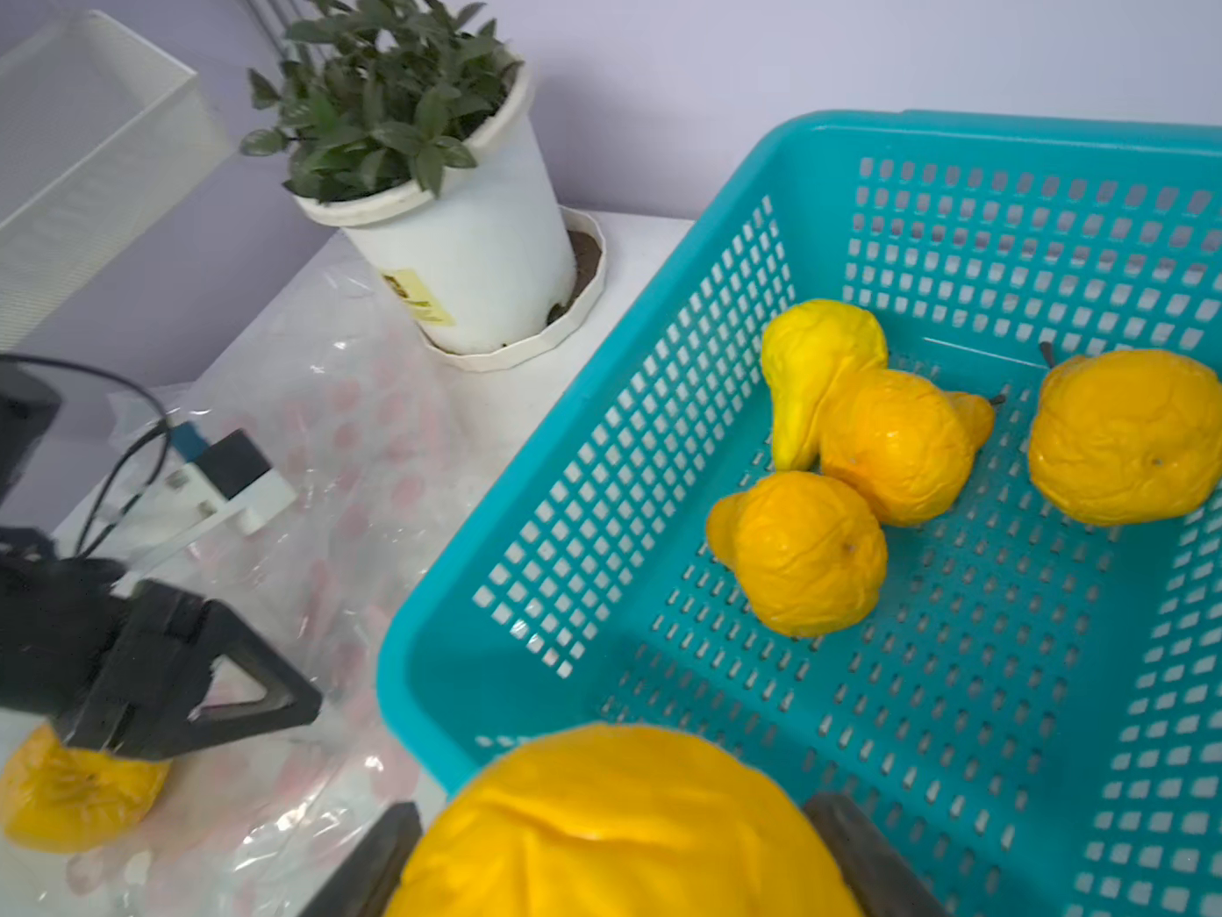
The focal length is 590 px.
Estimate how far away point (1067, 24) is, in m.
0.31
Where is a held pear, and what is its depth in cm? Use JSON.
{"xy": [618, 891], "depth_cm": 6.2}
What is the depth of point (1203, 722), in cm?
18.9
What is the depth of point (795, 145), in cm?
31.8
